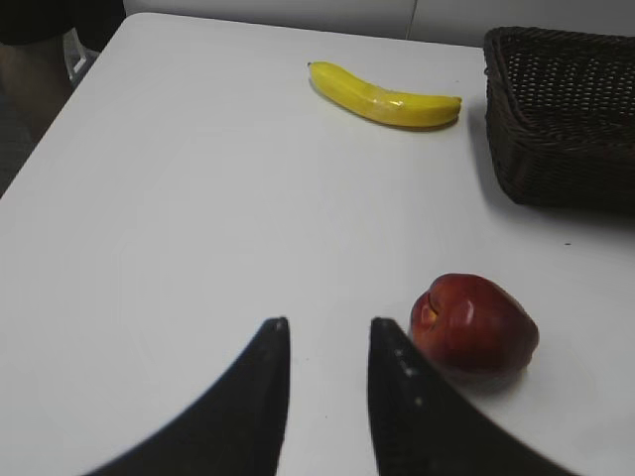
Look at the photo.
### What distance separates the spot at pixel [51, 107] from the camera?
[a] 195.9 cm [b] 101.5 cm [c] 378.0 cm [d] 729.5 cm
[b] 101.5 cm

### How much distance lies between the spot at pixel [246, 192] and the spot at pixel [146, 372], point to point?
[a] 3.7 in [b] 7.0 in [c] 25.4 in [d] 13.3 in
[b] 7.0 in

